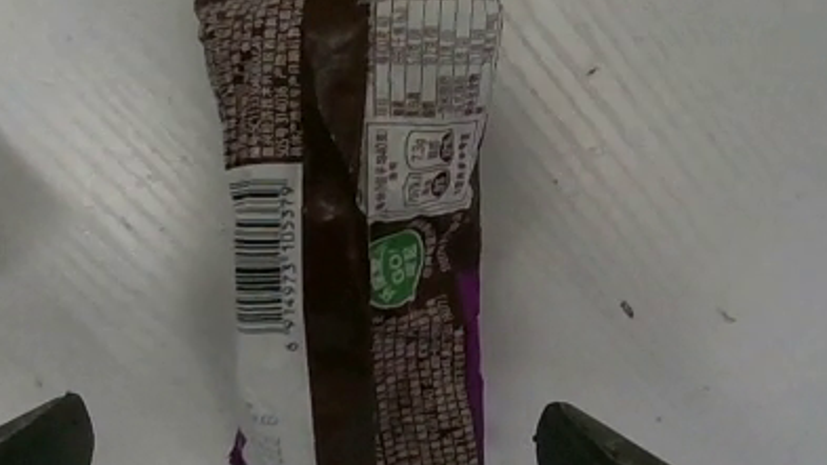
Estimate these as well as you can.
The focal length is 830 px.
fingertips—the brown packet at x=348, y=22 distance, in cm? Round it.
7 centimetres
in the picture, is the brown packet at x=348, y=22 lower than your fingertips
no
